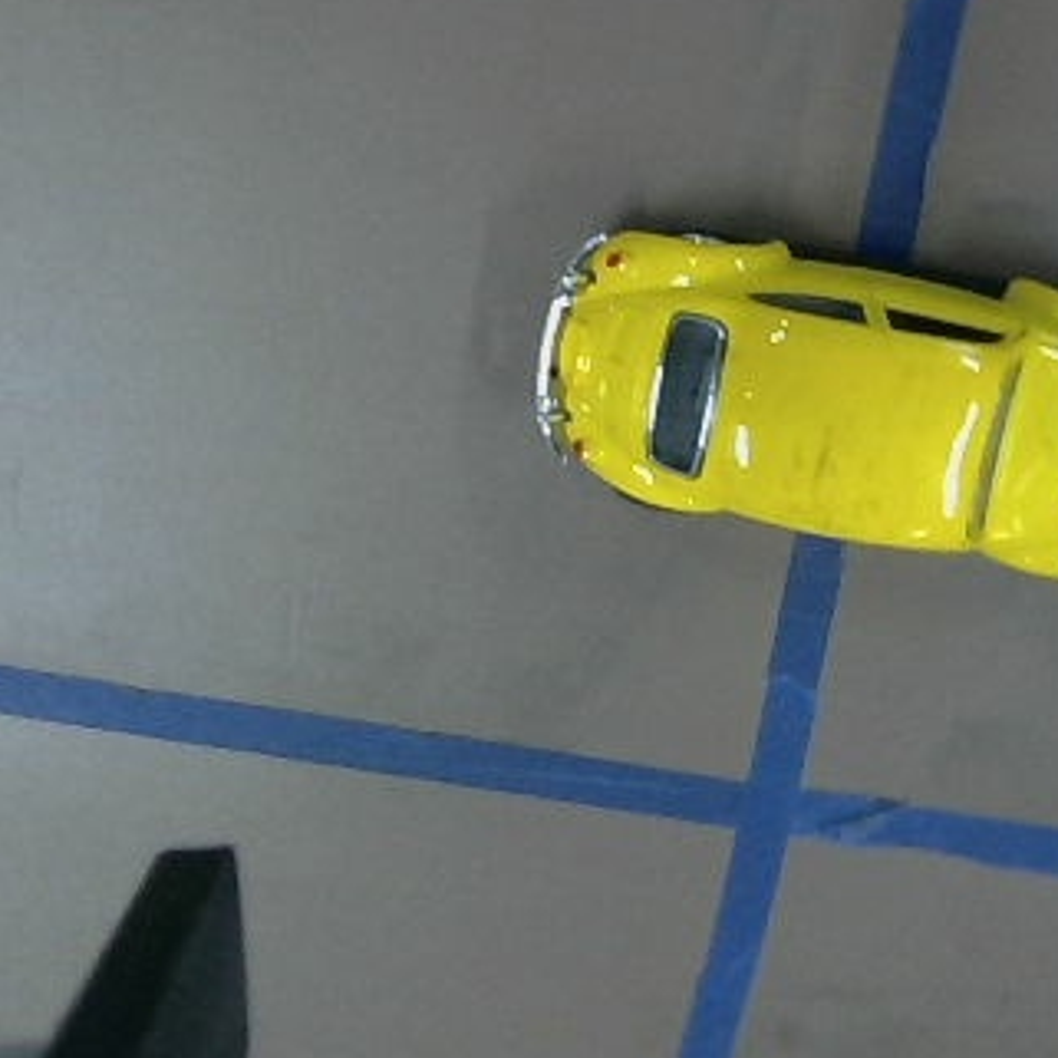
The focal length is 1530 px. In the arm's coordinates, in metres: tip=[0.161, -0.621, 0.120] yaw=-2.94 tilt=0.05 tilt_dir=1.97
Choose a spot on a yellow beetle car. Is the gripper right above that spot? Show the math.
Yellow beetle car: at (763, 383)
Where the gripper would land: (643, 528)
Gap right in the image ~ 0.017 m
Gap up in the image ~ 0.034 m
Image right, in the arm's axes = (cos(yaw), sin(yaw)) = (cos(-2.94), sin(-2.94)) = (-0.980, -0.200)
Image up, in the arm's axes = (-sin(yaw), cos(yaw)) = (0.200, -0.980)
Move = gap right * image right + gap up * image up = 0.017 * (-0.980, -0.200) + 0.034 * (0.200, -0.980) = (-0.010, -0.037) m
New position = tip + move = (0.161, -0.621) + (-0.010, -0.037) = (0.151, -0.658) m
Distance to move = sqrt((-0.010)**2 + (-0.037)**2) = 0.038 m
Lined up (within 0.02 m)? 0.038 >= 0.02, so no
